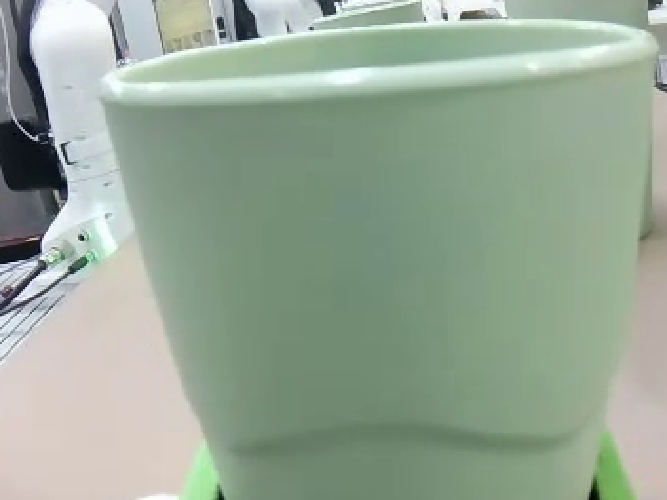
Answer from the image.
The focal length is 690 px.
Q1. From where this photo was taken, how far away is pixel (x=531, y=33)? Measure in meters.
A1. Looks like 0.108 m.

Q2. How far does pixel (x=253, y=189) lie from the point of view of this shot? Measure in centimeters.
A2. I'd estimate 6.7 cm.

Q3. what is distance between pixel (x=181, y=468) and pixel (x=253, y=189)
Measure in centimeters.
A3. It's about 25.2 cm.

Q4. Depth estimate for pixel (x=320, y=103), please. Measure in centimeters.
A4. 6.1 cm, roughly.

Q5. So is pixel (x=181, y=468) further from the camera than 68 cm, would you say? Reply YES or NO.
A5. NO

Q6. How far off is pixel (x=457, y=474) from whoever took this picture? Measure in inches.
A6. Around 3.2 in.

